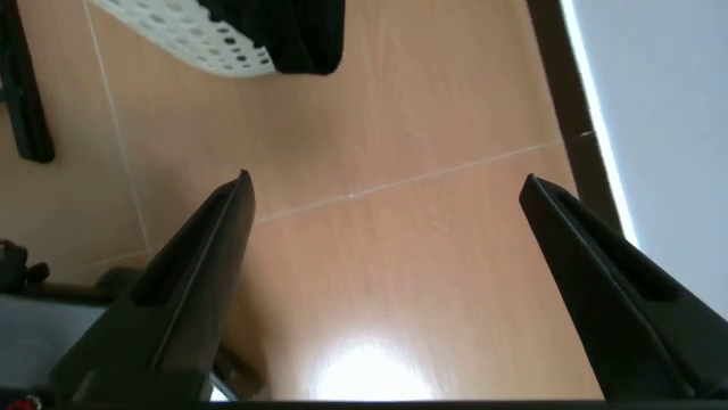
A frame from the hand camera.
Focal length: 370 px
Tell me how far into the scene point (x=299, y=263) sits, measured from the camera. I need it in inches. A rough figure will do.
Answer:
27 in
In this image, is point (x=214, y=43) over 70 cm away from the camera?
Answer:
nope
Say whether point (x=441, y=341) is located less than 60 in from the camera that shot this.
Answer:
yep
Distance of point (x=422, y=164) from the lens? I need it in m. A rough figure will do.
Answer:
0.71 m
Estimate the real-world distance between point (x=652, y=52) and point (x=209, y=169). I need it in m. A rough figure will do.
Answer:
0.73 m
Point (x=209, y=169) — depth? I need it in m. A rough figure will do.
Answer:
0.69 m
